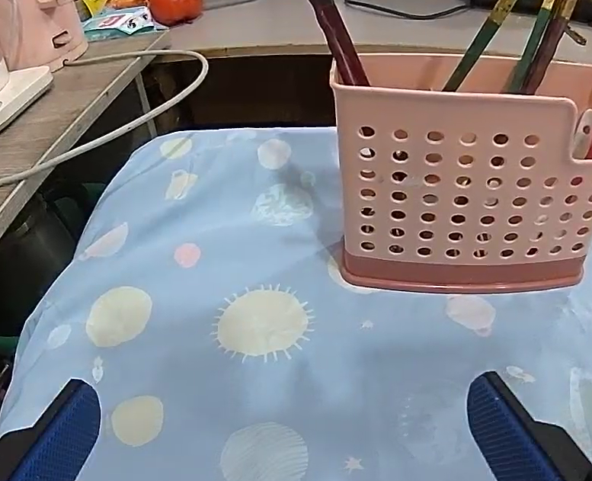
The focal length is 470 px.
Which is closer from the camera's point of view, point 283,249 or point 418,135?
point 418,135

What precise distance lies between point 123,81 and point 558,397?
538 mm

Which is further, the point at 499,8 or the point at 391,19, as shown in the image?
the point at 391,19

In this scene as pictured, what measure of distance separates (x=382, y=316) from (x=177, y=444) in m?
0.153

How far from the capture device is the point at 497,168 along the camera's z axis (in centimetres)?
24.8

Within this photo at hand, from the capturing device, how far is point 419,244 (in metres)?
0.295

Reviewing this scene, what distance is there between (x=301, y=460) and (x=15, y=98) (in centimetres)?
46.8

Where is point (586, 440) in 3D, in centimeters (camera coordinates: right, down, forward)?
(17.2, 11.7, 21.9)

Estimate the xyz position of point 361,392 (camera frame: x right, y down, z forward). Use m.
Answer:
(0.039, 0.089, 0.265)

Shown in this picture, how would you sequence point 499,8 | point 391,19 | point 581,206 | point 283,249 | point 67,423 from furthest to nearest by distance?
1. point 391,19
2. point 283,249
3. point 581,206
4. point 499,8
5. point 67,423

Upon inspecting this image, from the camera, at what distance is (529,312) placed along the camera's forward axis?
289 mm

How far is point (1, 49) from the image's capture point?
19.62 inches

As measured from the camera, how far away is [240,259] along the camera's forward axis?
351 millimetres

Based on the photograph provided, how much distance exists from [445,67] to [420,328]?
168mm

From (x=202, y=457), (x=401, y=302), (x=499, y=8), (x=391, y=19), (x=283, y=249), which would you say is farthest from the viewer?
(x=391, y=19)

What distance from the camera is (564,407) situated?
0.778 feet

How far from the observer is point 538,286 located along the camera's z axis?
30.1 centimetres

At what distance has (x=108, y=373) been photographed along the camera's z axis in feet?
0.933

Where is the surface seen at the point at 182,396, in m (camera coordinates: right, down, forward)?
(-0.069, 0.095, 0.269)

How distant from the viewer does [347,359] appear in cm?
28.3

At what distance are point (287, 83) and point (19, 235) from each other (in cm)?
48.4

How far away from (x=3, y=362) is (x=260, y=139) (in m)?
0.416

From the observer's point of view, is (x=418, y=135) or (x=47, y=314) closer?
(x=418, y=135)
